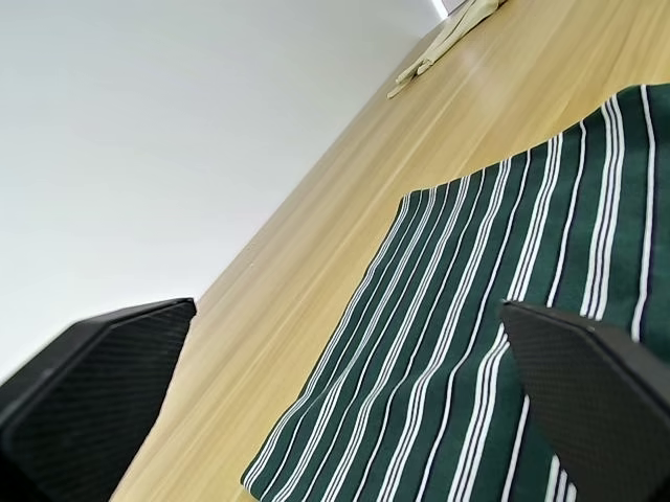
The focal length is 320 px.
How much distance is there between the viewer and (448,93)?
441 mm

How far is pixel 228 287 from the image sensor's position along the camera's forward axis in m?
0.591

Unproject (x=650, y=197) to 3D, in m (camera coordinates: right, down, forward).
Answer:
(0.155, -0.037, 0.157)

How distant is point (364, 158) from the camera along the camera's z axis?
20.52 inches

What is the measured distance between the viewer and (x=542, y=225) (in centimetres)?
19.2

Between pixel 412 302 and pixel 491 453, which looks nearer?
pixel 491 453

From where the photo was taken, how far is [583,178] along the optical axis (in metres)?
0.194

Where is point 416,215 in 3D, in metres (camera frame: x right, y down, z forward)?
(0.072, -0.051, 0.297)

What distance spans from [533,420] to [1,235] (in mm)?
744

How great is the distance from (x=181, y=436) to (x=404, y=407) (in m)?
0.284

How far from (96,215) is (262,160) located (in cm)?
32.8

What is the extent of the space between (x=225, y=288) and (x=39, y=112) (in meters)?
0.409

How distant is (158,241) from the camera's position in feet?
2.050

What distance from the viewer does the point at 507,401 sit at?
0.142 m

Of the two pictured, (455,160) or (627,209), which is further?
(455,160)

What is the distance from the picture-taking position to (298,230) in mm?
520

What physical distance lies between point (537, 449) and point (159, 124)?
2.351 feet

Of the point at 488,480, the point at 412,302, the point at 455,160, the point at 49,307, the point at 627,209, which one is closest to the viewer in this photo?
the point at 488,480

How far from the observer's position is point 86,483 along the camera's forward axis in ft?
0.176

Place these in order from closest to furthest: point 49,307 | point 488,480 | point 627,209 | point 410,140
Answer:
point 488,480 → point 627,209 → point 410,140 → point 49,307

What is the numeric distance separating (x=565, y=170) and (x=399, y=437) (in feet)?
0.644

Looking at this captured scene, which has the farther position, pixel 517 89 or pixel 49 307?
pixel 49 307

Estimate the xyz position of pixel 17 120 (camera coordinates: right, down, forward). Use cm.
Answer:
(-51.4, -23.9, 49.4)
